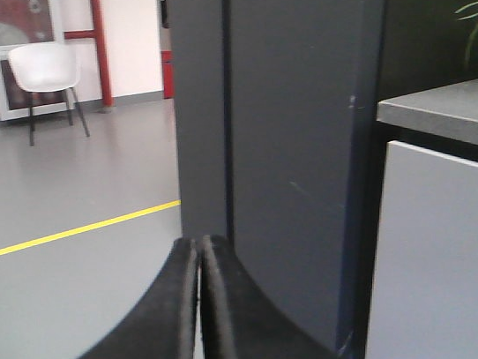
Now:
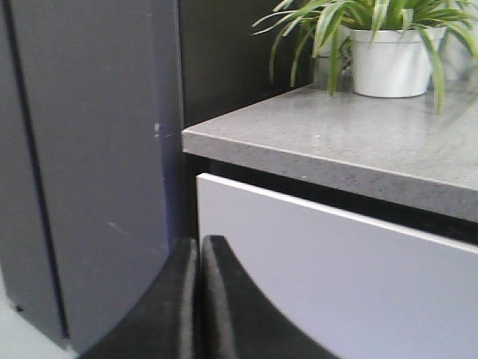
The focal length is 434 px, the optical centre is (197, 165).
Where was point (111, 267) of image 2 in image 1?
[286, 222]
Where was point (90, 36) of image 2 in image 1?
[301, 20]
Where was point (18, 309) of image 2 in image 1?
hidden
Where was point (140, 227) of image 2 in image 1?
[321, 187]
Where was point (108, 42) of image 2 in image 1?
[317, 25]
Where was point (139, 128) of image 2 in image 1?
[335, 100]
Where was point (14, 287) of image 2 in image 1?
[190, 234]
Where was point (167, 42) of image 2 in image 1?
[373, 25]
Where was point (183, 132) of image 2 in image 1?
[379, 104]
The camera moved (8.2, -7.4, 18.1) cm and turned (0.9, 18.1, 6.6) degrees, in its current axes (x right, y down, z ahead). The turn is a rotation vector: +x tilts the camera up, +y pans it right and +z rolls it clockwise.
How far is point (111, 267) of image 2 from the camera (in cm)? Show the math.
In image 1: (286, 222)
Lens distortion: small
Without the rotation = (286, 222) rotated by (-0.9, -18.1, -6.6) degrees = (154, 225)
Disparity in x = 154 − 111 = 43 px
Pixels from centre = 154 − 197 = -43 px
Depth = (focal length × move right − pixels from centre × move ahead) / disparity = (434 × 8.2 − (-43) × 18.1) / 43 = (3558.8 − (-778.3)) / 43 = 4337.1 / 43 = 100.9 cm
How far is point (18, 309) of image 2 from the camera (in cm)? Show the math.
In image 1: hidden, so can't triangulate
Estimated depth ≈ 156.8 cm
